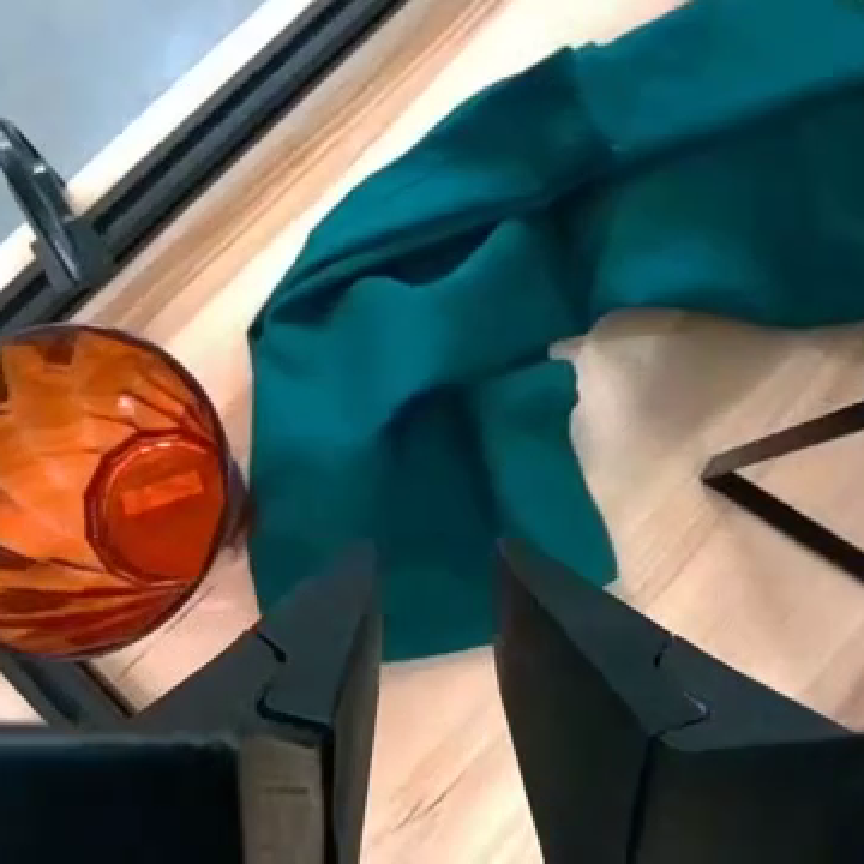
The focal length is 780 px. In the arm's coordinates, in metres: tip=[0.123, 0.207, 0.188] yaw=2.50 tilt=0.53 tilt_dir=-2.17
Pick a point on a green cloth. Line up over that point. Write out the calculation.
Green cloth: at (613, 265)
Going straight down, the gripper lands at: (420, 578)
Error right in the image ≈ 0.073 m
Error up in the image ≈ 0.113 m
Image right, in the arm's axes = (cos(yaw), sin(yaw)) = (cos(2.50), sin(2.50)) = (-0.801, 0.598)
Image up, in the arm's axes = (-sin(yaw), cos(yaw)) = (-0.598, -0.801)
Move = error right · image right + error up · image up = 0.073 · (-0.801, 0.598) + 0.113 · (-0.598, -0.801) = (-0.126, -0.047) m
New position = tip + move = (0.123, 0.207) + (-0.126, -0.047) = (-0.003, 0.160) m
Length of the move = √((-0.126)² + (-0.047)²) = 0.134 m
Lined up to begin with (within 0.02 m)? 0.134 ≥ 0.02, so no
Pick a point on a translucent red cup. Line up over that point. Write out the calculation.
Translucent red cup: at (73, 490)
Going straight down, the gripper lands at: (420, 578)
Error right in the image ≈ -0.128 m
Error up in the image ≈ 0.033 m
Image right, in the arm's axes = (cos(yaw), sin(yaw)) = (cos(2.50), sin(2.50)) = (-0.801, 0.598)
Image up, in the arm's axes = (-sin(yaw), cos(yaw)) = (-0.598, -0.801)
Move = error right · image right + error up · image up = -0.128 · (-0.801, 0.598) + 0.033 · (-0.598, -0.801) = (0.083, -0.103) m
New position = tip + move = (0.123, 0.207) + (0.083, -0.103) = (0.206, 0.104) m
Length of the move = √(0.083² + (-0.103)²) = 0.132 m
Lined up to begin with (within 0.02 m)? 0.132 ≥ 0.02, so no
